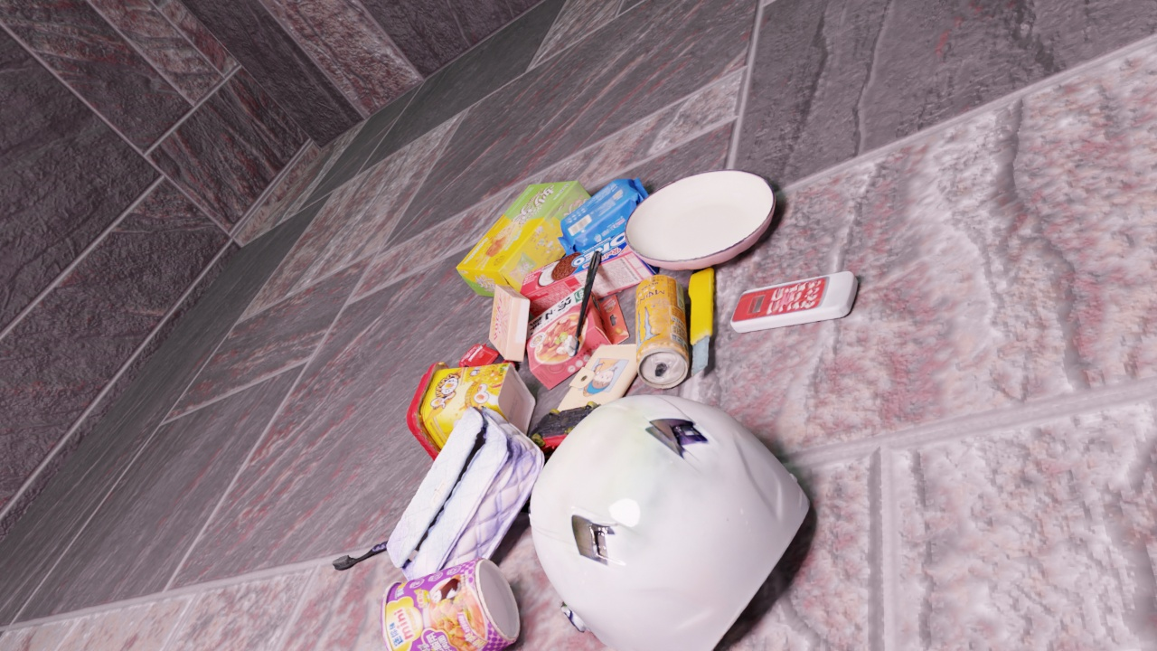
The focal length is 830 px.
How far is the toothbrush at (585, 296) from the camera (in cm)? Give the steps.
Edges: (597, 250), (573, 351)
Physical size across the line of sight: about 13.2 cm
Apparent size = sqrt((597 - 573)^2 + (351 - 250)^2) = 104 px
Depth = focal length * physical size / apparent size = 830 * 13.2 / 104 = 105.3 cm
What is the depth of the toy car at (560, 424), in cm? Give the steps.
Edges: (544, 452), (594, 402)
Physical size across the line of sight: about 7.9 cm
Apparent size = sqrt((594 - 544)^2 + (452 - 402)^2) = 71 px
Depth = focal length * physical size / apparent size = 830 * 7.9 / 71 = 92.4 cm
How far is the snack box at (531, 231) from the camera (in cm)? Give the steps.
Edges: (578, 182), (479, 294)
Physical size across the line of sight: about 24.6 cm
Apparent size = sqrt((578 - 479)^2 + (294 - 182)^2) = 149 px
Depth = focal length * physical size / apparent size = 830 * 24.6 / 149 = 137.0 cm
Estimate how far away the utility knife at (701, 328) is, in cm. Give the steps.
Edges: (701, 269), (701, 371)
Physical size across the line of sight: about 11.7 cm
Apparent size = 371 - 269 = 102 px
Depth = focal length * physical size / apparent size = 830 * 11.7 / 102 = 95.2 cm
